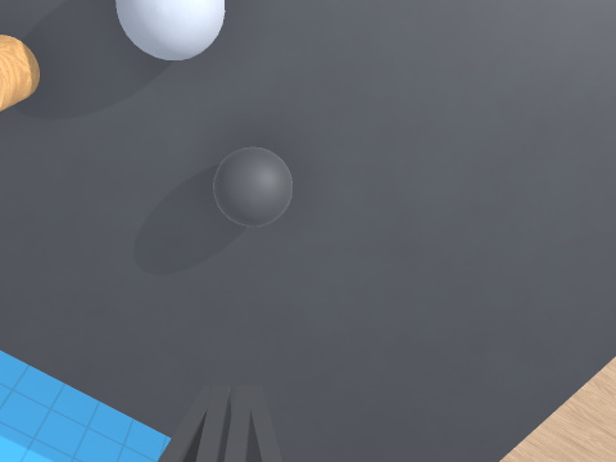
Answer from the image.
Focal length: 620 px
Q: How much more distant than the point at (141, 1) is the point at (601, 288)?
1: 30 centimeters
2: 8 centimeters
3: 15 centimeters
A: 3
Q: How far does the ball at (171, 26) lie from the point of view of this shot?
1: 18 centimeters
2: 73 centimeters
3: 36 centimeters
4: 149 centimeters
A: 3
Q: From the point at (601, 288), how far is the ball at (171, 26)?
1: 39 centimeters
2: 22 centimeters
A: 1
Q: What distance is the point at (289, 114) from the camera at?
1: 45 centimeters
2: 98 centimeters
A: 1
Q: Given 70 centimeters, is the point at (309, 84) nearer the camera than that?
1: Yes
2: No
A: 1
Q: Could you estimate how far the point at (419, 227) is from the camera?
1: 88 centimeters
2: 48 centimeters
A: 2
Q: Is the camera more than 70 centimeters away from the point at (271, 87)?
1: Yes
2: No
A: 2
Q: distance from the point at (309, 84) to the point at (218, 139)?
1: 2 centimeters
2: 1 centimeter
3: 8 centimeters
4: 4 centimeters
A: 3
